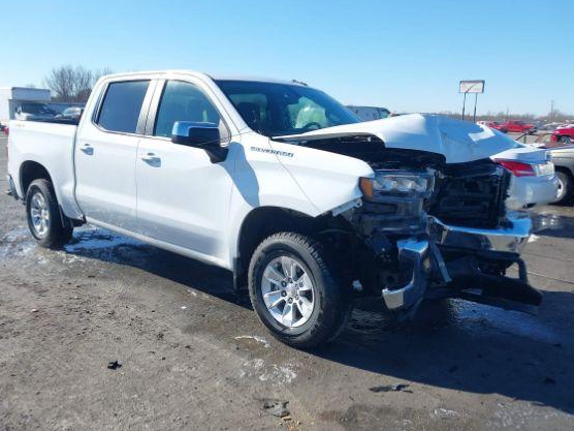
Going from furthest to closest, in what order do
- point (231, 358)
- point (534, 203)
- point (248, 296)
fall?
point (534, 203)
point (248, 296)
point (231, 358)

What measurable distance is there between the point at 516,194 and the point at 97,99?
4389 mm

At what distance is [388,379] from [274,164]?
1.69 metres

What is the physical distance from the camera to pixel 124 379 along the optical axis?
3.63 metres

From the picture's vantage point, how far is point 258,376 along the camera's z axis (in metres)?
3.71

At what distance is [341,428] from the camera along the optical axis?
314 centimetres

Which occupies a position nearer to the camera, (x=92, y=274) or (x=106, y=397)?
(x=106, y=397)

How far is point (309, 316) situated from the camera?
398 cm

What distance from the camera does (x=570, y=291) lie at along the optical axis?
567cm

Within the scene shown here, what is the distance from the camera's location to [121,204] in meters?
5.38

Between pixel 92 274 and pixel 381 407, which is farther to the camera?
pixel 92 274

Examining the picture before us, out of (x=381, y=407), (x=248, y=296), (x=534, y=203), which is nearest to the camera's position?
(x=381, y=407)

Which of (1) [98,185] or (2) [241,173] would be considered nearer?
(2) [241,173]

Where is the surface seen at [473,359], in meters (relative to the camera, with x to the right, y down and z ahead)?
(1.37, 1.05, 4.07)

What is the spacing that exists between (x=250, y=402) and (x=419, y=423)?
1.01 metres

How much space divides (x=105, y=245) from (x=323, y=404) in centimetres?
457

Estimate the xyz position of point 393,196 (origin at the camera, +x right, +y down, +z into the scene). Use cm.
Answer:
(71, -12, 373)

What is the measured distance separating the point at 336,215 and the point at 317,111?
191 centimetres

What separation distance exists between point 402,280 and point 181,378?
5.27ft

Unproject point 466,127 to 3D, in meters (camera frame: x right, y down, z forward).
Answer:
(1.40, -0.68, 4.38)

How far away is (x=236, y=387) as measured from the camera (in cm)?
357

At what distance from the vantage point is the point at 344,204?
360 cm

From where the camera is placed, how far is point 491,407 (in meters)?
3.40
